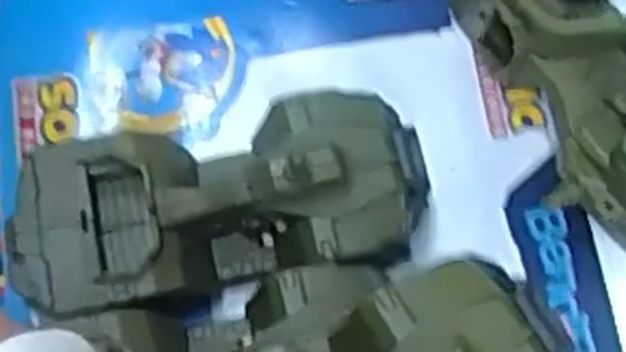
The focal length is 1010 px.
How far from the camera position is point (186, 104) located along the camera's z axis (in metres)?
0.532

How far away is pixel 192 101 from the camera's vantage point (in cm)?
53.2

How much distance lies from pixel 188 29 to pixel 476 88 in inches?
6.21

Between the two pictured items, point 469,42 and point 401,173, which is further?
point 469,42

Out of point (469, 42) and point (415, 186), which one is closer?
point (415, 186)

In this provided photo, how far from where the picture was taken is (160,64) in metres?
0.539

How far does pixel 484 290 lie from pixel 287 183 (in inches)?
4.20

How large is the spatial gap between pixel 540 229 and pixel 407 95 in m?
0.096

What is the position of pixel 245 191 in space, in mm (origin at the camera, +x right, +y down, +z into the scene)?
(-30, 7, 447)

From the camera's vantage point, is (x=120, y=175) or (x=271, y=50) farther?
(x=271, y=50)

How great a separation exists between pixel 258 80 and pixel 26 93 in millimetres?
124

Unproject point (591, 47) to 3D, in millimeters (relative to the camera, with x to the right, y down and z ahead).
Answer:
(130, -60, 474)

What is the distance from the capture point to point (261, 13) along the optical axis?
0.550 metres

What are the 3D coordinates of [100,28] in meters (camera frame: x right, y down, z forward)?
(-0.116, -0.081, 0.543)

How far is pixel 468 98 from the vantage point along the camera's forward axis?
53.0cm

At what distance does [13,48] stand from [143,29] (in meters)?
0.070

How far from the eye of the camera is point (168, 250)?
45.3cm

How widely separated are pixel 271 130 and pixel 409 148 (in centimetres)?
6.4

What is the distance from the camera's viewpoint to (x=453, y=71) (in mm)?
533

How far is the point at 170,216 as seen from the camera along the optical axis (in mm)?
451

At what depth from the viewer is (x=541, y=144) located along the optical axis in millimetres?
526
